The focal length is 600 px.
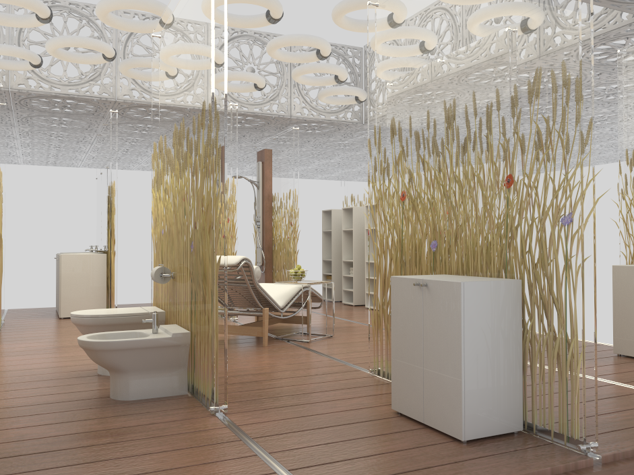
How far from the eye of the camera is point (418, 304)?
2.98 meters

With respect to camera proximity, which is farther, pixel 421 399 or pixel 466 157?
pixel 466 157

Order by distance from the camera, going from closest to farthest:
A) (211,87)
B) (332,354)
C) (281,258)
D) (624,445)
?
(624,445)
(211,87)
(332,354)
(281,258)

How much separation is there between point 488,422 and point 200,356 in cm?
158

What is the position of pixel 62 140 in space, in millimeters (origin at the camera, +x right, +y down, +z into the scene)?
(-4540, -1735, 10707)

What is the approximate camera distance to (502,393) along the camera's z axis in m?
2.77

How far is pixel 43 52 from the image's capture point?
7451 millimetres

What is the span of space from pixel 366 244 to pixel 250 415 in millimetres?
5513

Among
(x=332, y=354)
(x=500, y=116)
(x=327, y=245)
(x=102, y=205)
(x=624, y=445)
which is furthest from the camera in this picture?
(x=327, y=245)

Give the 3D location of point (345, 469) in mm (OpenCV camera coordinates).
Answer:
(115, 924, 2379)

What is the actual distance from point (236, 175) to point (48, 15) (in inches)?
101

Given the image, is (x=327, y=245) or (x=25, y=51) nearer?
(x=25, y=51)

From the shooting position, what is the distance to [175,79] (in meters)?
4.00

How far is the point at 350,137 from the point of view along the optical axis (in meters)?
10.4

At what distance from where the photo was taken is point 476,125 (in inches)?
123

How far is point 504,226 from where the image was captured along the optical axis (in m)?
2.95

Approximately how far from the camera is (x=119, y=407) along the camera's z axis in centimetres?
333

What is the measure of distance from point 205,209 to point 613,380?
113 inches

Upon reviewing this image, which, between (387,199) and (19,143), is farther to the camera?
(19,143)

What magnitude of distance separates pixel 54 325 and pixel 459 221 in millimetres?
5255

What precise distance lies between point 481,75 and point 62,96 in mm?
6133

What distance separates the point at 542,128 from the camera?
8.95ft

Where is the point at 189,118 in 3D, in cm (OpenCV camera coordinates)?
(-77, -72, 362)
